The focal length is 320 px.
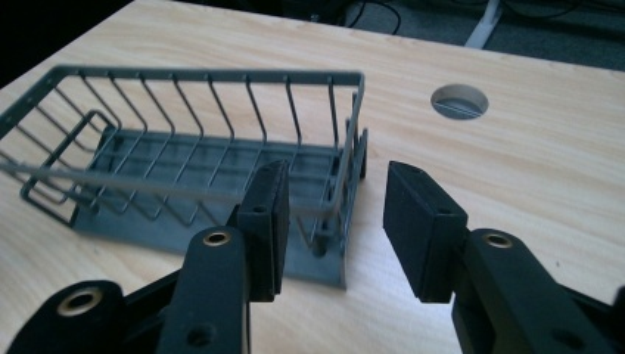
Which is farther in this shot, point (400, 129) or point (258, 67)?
point (258, 67)

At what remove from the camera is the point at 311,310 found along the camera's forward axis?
207 millimetres

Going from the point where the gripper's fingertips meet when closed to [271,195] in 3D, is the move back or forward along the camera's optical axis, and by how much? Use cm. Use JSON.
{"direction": "back", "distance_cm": 3.2}

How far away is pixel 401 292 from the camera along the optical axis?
0.205 m

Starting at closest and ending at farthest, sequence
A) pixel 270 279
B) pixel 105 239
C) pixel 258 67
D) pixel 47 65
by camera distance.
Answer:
pixel 270 279, pixel 105 239, pixel 258 67, pixel 47 65

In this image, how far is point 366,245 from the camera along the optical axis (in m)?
0.227

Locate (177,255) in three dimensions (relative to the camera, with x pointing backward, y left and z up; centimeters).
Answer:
(-24.4, 10.3, -6.1)

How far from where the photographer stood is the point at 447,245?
7.4 cm

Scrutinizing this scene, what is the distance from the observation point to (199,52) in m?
0.410

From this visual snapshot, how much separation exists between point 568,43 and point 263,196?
1.654m

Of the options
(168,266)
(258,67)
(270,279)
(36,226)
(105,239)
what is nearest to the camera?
(270,279)

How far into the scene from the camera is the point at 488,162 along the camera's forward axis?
254 millimetres

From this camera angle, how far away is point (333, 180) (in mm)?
214

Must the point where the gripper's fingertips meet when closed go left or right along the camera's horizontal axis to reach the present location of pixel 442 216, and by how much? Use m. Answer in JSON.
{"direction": "right", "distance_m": 0.020}

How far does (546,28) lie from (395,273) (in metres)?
1.599

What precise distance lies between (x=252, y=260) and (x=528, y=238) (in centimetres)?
21.4

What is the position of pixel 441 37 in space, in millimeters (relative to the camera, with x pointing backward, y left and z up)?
(-1383, -562, 603)

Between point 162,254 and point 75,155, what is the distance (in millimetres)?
172

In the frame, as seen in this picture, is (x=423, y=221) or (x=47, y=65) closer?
(x=423, y=221)

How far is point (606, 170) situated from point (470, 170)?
94 millimetres

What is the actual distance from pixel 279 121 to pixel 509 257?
270mm

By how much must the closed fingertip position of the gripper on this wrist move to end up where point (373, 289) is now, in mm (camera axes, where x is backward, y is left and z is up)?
(-96, -31, -67)

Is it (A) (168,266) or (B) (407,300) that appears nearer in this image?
(B) (407,300)

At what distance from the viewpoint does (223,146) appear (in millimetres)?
242

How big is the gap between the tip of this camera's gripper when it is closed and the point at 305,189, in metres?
0.108

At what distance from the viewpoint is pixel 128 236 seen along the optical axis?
24.3 centimetres

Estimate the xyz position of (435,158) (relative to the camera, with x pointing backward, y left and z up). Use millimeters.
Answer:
(-264, -102, 15)
